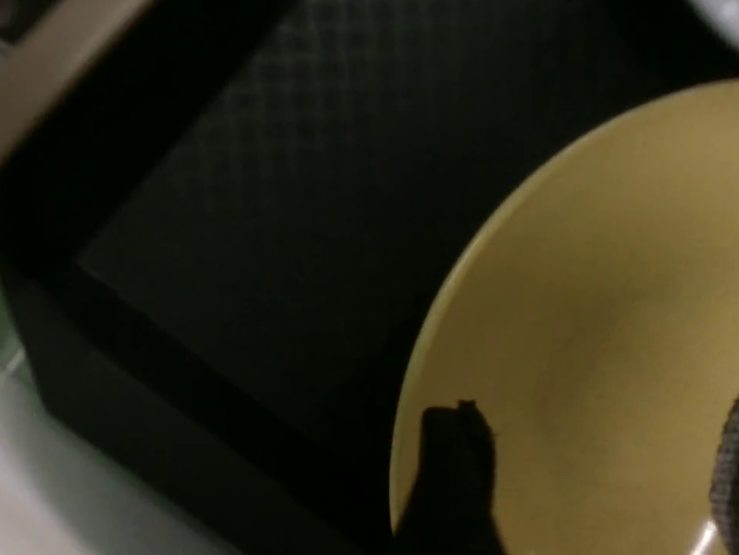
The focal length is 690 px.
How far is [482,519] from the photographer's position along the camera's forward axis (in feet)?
0.282

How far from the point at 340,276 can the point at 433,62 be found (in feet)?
0.275

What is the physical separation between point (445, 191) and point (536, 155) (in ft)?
0.117

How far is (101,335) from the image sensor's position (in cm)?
22.3

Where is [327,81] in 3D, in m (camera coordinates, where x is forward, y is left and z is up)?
(0.248, 0.015, 0.070)

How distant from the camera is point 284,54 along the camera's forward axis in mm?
243

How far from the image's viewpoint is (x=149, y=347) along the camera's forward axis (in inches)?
9.24

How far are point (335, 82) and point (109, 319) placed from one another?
0.114 m

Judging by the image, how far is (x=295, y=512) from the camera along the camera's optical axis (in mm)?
230

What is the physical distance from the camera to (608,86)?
26.0 centimetres

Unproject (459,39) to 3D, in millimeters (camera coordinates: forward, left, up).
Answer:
(251, -32, 85)

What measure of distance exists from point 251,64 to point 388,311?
101 millimetres

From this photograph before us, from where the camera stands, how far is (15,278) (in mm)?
217

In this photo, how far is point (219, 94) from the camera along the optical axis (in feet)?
0.799
